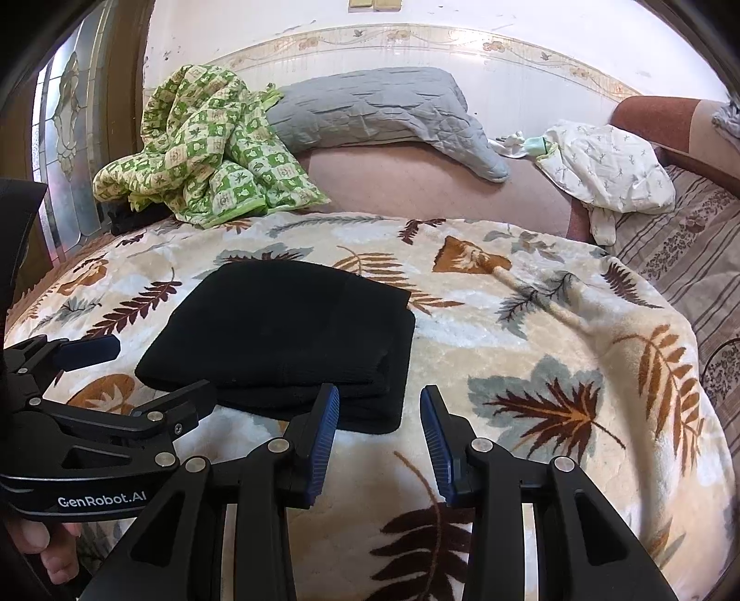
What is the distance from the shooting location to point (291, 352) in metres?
0.169

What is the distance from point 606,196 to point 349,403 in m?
0.658

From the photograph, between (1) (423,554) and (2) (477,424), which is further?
(2) (477,424)

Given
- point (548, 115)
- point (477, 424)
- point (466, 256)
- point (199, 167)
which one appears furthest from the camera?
point (548, 115)

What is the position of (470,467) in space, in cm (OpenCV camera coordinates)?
(2.6, 4.1, 6.8)

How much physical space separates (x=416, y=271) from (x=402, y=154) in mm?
346

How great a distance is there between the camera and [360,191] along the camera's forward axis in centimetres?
58.7

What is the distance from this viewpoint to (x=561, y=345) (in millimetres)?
248

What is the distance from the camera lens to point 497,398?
0.650 ft

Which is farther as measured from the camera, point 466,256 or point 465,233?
point 465,233

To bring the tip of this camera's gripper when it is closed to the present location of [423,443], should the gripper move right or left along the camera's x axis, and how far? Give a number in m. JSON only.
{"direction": "right", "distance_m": 0.029}

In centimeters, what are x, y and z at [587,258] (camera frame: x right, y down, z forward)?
(40.2, -11.4, 42.8)

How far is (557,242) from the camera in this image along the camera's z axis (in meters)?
0.491

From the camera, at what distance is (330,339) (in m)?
0.185

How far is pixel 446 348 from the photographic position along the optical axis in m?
0.243

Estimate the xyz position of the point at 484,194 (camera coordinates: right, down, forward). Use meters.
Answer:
(0.232, -0.267, 0.541)

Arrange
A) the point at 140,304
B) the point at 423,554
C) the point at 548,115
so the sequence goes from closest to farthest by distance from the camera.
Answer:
1. the point at 423,554
2. the point at 140,304
3. the point at 548,115

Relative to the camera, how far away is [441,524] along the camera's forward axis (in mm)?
121

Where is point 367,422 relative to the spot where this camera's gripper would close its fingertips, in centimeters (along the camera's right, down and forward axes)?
(-0.7, 2.9, 4.2)

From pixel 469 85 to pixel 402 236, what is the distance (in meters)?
0.622

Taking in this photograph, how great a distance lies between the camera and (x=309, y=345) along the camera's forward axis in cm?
17.8

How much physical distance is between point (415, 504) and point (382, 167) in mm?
610

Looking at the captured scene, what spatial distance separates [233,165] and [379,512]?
2.094 ft

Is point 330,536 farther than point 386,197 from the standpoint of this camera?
No

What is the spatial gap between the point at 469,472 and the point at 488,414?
5.31 inches

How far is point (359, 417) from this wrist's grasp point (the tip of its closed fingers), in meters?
0.048

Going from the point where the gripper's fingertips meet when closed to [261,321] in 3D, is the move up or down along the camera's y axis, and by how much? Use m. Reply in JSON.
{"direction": "up", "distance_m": 0.034}
